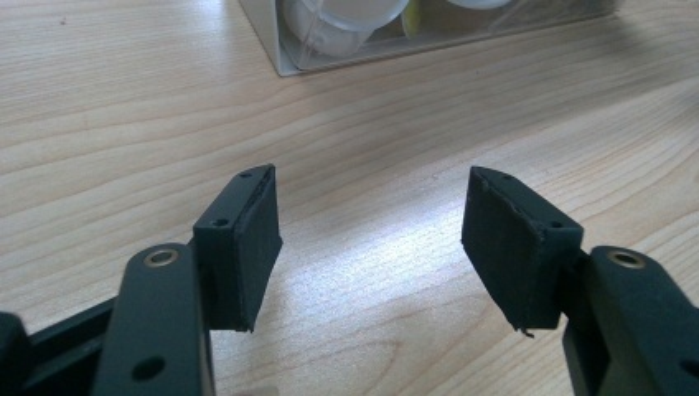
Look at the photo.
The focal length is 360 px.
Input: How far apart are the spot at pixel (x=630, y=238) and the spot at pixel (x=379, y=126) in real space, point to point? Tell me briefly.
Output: About 119 millimetres, straight-line.
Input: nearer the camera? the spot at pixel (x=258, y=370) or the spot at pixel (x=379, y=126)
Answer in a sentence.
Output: It's the spot at pixel (x=258, y=370).
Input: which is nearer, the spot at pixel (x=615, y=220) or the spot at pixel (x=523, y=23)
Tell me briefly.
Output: Should be the spot at pixel (x=615, y=220).
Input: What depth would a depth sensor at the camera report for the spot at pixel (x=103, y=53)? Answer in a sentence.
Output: I'd estimate 174 millimetres.
